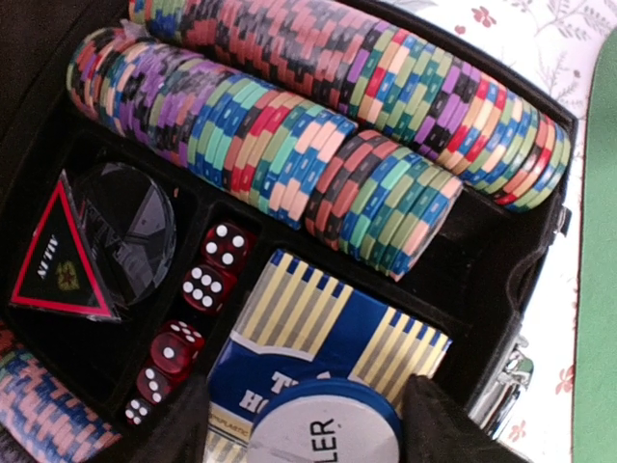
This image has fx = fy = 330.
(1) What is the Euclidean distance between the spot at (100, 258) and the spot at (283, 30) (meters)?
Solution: Roughly 0.109 m in a straight line.
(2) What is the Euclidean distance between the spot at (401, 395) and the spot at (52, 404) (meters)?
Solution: Roughly 0.131 m in a straight line.
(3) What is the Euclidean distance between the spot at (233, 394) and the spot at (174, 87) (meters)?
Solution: Roughly 0.099 m in a straight line.
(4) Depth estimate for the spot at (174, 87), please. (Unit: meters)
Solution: It's about 0.090 m away.
